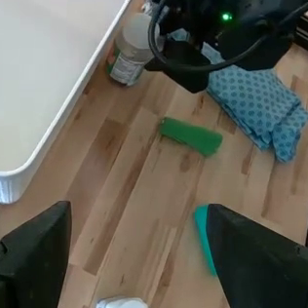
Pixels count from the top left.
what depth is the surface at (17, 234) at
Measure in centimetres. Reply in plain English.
The estimated depth of the surface at (17, 234) from the camera is 7.5 centimetres.
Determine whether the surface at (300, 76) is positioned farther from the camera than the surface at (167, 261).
Yes
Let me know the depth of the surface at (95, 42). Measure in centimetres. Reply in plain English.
Relative to the camera, the surface at (95, 42) sits at a depth of 54.5 centimetres.
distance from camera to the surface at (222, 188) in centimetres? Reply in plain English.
In this image, the depth of the surface at (222, 188) is roughly 54.8 centimetres.
